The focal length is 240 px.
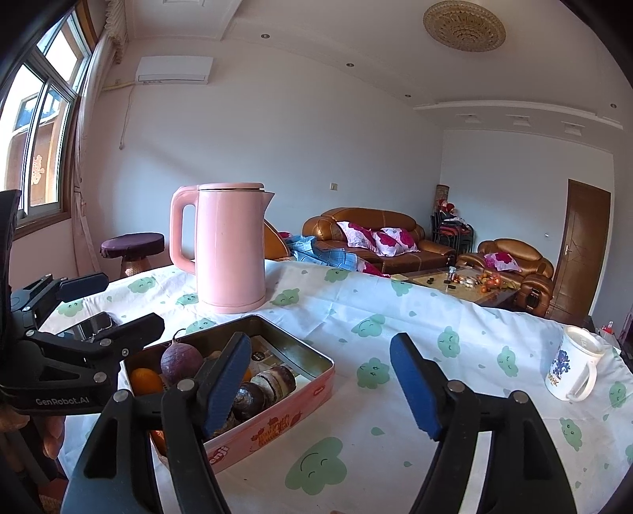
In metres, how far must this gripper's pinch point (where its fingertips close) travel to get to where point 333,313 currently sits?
0.315

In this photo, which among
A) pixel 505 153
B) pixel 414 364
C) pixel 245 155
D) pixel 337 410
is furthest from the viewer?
pixel 505 153

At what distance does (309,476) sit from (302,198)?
110.80 inches

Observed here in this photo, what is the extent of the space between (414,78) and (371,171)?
5.235 feet

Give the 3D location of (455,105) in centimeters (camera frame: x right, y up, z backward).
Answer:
(213.0, 261.5, -269.6)

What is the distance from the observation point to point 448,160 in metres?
3.835

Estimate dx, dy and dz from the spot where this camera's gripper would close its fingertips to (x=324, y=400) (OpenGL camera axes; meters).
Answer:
(0.005, -0.103, -0.110)

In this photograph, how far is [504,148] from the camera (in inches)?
112.47

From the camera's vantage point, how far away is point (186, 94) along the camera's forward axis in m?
1.675

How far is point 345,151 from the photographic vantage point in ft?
9.419

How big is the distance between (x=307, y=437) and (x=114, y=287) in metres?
0.464

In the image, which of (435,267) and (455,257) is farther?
(455,257)

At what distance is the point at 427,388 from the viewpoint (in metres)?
0.077

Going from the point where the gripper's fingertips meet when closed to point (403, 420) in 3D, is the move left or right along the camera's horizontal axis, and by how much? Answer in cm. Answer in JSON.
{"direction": "right", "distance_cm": 9.0}

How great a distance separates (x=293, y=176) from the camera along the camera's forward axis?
8.591 feet

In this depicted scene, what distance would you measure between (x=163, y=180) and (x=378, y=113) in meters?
2.983

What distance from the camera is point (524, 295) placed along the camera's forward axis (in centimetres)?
211.0

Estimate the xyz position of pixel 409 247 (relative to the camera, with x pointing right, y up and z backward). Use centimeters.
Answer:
(115.2, 32.1, -296.1)

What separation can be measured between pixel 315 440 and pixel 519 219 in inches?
170.69

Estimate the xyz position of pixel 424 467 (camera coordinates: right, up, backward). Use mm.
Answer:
(98, -181, -154)

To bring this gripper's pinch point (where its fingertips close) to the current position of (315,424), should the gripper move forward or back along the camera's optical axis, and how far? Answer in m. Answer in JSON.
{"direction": "forward", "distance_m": 0.082}

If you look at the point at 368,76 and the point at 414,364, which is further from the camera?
the point at 368,76

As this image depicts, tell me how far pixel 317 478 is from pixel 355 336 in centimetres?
25.0

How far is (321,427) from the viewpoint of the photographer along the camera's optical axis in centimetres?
20.8

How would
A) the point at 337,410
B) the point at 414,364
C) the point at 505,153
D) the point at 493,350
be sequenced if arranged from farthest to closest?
the point at 505,153, the point at 493,350, the point at 337,410, the point at 414,364

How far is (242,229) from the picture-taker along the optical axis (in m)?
0.390

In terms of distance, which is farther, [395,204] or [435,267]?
[395,204]
